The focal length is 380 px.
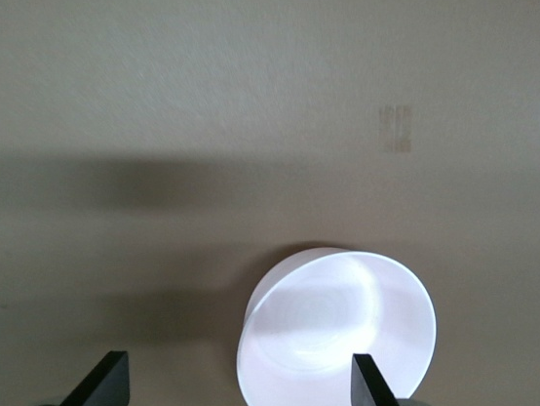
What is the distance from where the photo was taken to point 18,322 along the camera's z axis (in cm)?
21.3

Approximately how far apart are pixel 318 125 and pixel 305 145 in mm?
14

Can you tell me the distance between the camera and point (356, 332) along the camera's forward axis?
25.6cm

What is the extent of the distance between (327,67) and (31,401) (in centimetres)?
27.0

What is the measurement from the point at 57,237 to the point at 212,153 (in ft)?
0.325

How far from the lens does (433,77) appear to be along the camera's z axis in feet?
0.774

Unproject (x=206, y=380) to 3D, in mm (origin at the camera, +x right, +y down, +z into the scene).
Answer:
(-42, 118, 245)

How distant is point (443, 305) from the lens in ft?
0.892

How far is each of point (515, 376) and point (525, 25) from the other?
0.259 metres

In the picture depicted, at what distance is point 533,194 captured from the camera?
268 mm

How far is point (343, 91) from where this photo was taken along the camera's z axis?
22.6 cm

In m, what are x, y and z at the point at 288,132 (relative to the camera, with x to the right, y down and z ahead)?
(0.011, -0.041, 0.224)

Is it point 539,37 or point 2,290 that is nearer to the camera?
point 2,290

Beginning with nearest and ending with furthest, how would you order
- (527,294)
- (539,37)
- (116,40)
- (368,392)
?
(368,392) < (116,40) < (539,37) < (527,294)

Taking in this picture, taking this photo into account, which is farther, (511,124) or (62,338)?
(511,124)

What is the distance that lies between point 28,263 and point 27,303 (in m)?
0.024

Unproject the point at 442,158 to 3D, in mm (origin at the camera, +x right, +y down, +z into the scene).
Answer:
(112, -29, 248)

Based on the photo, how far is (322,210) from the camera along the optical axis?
9.38 inches

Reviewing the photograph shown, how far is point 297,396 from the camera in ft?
0.775

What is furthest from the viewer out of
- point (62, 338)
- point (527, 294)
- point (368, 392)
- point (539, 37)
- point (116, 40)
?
point (527, 294)

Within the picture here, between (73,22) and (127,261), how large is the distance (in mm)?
129

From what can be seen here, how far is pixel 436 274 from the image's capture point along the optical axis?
0.870 ft

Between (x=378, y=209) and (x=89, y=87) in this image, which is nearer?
(x=89, y=87)
